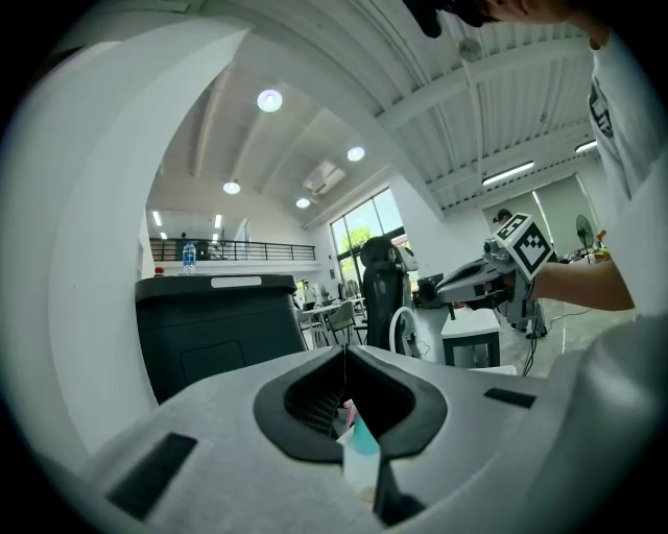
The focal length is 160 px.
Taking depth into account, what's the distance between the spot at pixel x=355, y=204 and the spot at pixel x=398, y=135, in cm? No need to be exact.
433 cm.
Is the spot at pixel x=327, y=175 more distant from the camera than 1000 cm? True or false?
False.
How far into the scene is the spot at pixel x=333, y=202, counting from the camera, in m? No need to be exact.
5.83 m.
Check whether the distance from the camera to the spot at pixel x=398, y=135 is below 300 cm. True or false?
True.
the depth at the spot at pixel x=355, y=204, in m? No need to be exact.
5.79 m.
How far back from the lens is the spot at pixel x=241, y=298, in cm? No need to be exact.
39 cm.
